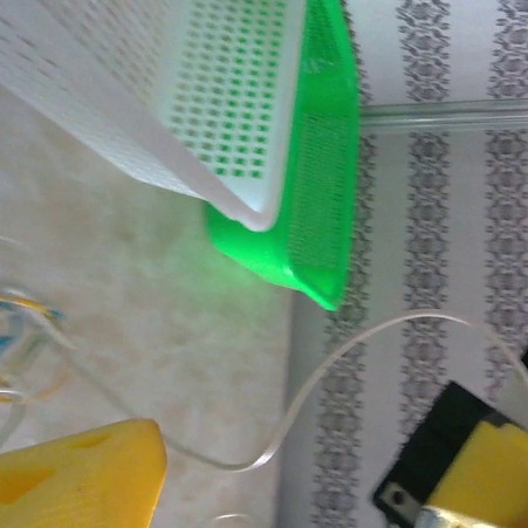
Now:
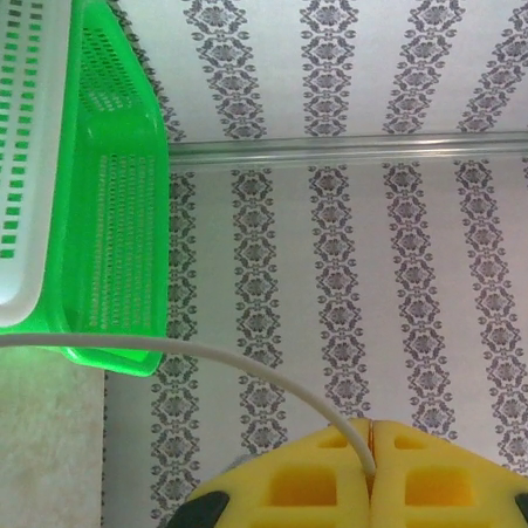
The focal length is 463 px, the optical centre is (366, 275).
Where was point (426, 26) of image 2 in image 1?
out of view
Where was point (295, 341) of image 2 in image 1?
[460, 301]
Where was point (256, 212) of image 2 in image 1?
[432, 174]
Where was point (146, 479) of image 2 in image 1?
[314, 408]
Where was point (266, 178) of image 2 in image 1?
[443, 141]
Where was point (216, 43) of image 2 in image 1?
[415, 2]
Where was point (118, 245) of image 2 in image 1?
[313, 194]
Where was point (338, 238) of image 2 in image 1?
[513, 203]
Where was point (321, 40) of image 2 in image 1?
out of view
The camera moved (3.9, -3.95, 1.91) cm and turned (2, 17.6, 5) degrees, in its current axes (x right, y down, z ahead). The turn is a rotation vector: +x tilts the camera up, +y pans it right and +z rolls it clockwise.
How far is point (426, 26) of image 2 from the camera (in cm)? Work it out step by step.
In image 1: out of view, so can't triangulate
Depth ~ 58.8 cm
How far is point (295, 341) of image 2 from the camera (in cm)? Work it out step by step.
In image 1: (460, 301)
Lens distortion: small
With the camera's turn undone = (460, 301) rotated by (-2, -17.6, -5) degrees = (319, 315)
Shift in y = 315 - 341 = -26 px
Pixels from centre = 315 - 275 = 40 px
Depth = (focal length * move down - pixels from centre * move ahead) / shift = (463 * (-3.95) - 40 * 1.91) / (-26) = (-1828.85 - 76.4) / (-26) = -1905.25 / (-26) = 73.3 cm
